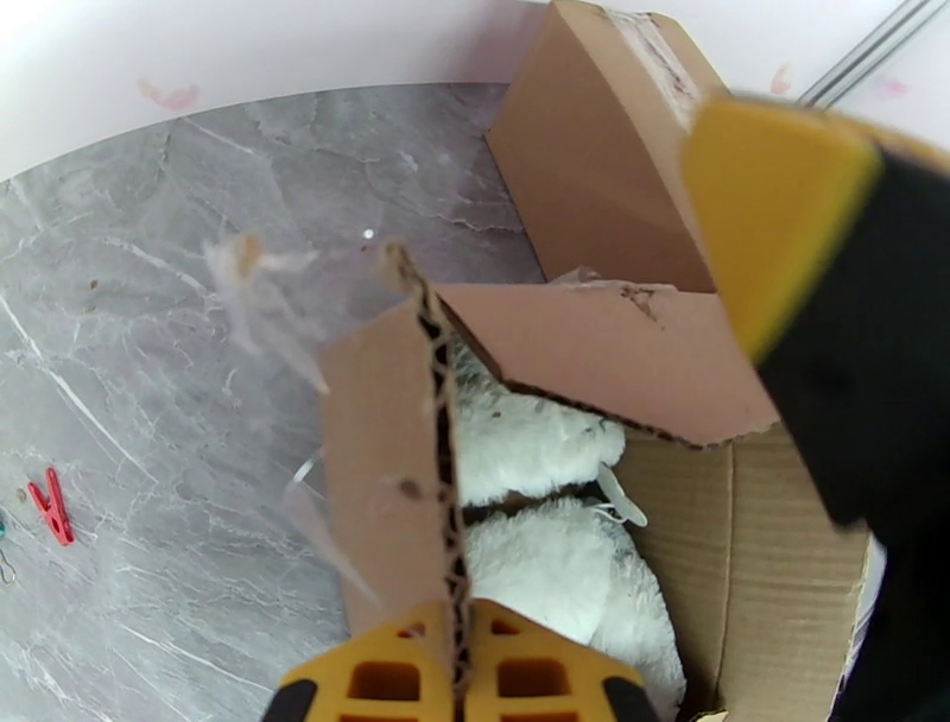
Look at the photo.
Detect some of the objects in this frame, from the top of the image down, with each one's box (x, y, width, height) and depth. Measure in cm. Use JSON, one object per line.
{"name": "closed cardboard box", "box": [487, 2, 236, 289], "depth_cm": 29.0}
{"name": "red clothespin", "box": [27, 468, 47, 78], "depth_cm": 24.5}

